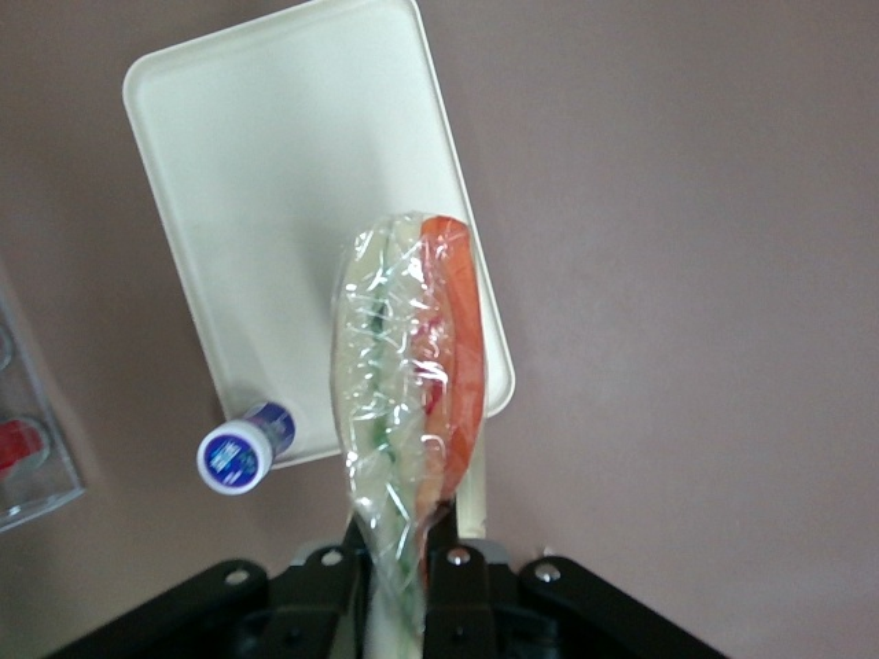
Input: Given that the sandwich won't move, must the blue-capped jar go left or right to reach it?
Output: right
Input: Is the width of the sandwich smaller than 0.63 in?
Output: no
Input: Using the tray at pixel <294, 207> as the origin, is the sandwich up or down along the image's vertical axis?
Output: down
